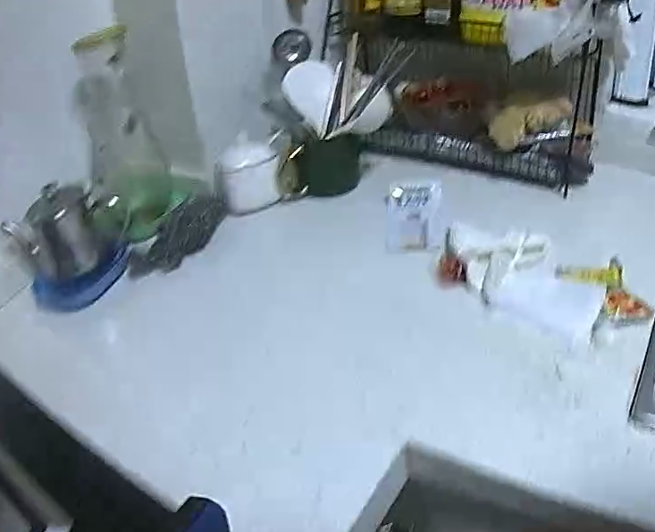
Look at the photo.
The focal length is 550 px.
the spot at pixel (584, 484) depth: 0.30 metres
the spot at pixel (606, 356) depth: 0.39 metres
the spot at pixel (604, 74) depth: 0.64 metres
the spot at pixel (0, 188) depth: 0.57 metres
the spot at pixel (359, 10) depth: 0.70 metres
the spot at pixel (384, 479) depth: 0.35 metres
